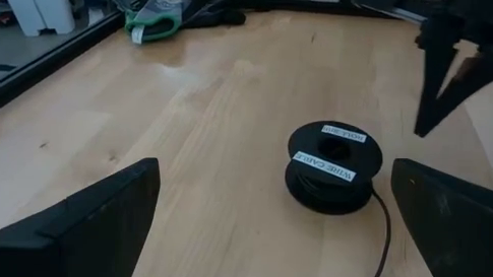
Across, is the small round black spool @ 333,196 bigger than 5 inches? (yes/no)
no
Need depth of the small round black spool @ 333,196 from the camera. I need it in inches. Answer in a sentence.
The small round black spool @ 333,196 sits 9.1 inches from the camera.
